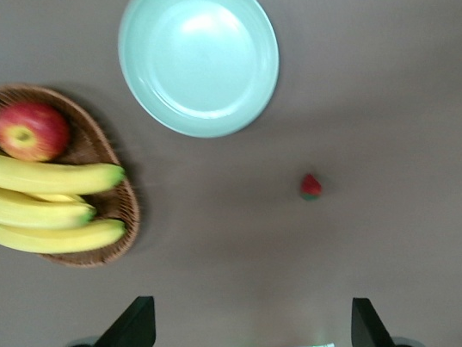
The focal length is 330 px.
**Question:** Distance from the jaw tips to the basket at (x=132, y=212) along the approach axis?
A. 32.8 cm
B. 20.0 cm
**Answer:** A.

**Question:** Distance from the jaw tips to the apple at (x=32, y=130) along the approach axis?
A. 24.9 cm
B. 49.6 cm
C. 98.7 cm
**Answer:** A.

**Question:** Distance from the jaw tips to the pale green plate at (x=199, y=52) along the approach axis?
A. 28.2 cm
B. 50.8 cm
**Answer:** A.

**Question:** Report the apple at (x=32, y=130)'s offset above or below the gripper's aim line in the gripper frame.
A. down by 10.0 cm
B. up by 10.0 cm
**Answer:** B.

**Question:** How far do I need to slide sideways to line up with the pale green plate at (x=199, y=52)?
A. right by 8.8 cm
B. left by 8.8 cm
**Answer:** B.

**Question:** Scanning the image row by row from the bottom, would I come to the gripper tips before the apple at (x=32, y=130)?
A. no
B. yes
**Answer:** B.

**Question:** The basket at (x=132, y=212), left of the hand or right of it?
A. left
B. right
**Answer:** A.

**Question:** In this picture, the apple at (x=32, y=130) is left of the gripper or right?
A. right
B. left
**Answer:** B.

